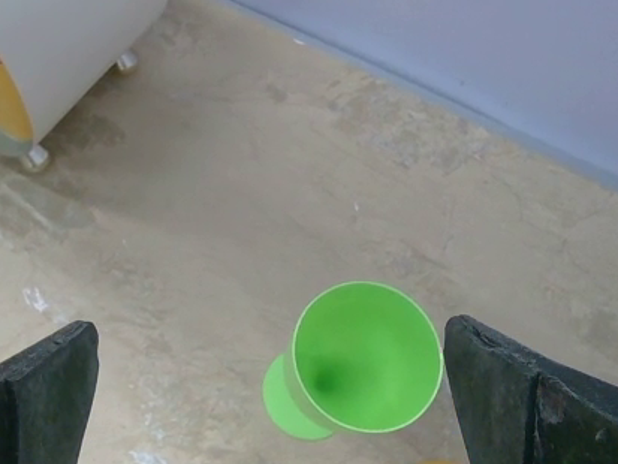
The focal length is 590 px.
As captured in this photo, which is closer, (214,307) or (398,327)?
(398,327)

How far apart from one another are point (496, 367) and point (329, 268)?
39.8 centimetres

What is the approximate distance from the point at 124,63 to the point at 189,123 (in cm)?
7.9

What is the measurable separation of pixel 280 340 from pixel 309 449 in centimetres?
8.9

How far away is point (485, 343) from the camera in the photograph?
123 mm

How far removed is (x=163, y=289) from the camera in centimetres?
47.7

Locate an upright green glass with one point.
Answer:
(365, 355)

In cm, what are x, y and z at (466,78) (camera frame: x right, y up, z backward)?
(15.6, 15.3, -60.7)

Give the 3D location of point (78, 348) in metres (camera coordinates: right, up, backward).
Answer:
(-0.053, -0.027, -0.132)

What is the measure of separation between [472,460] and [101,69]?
1.350 feet

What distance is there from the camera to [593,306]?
21.69 inches

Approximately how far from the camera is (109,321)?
459 mm

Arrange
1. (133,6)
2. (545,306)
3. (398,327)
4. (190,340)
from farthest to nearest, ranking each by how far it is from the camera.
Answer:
(545,306) > (190,340) > (133,6) > (398,327)

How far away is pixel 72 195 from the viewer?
493 mm

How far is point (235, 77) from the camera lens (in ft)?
1.876

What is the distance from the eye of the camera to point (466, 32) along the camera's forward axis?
1.847 feet

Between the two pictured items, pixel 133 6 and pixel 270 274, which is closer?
pixel 133 6

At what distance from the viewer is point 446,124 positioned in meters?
0.598
